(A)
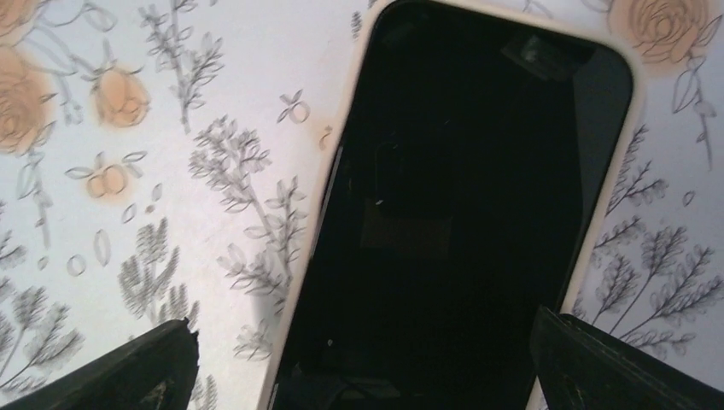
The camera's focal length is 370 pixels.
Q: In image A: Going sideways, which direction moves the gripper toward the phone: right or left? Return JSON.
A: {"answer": "right"}
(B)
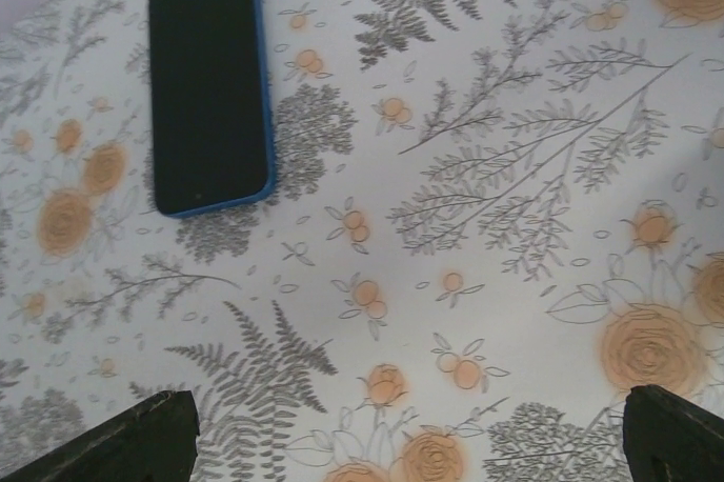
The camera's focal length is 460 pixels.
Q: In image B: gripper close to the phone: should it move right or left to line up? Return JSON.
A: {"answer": "left"}
